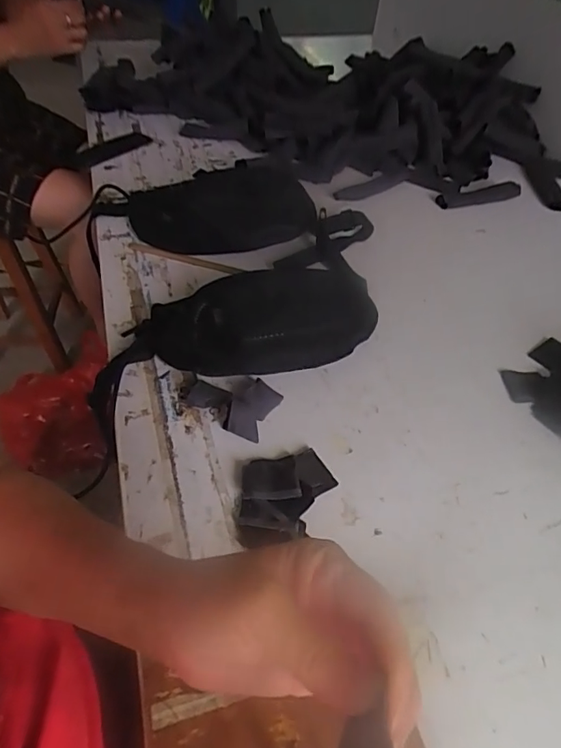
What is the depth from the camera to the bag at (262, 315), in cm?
57.8
